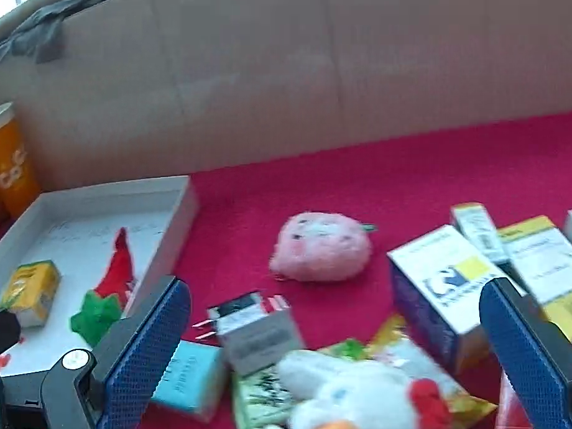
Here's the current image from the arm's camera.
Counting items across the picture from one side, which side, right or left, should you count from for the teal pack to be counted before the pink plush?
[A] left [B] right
[A]
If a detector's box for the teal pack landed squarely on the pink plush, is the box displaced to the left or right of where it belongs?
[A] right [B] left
[A]
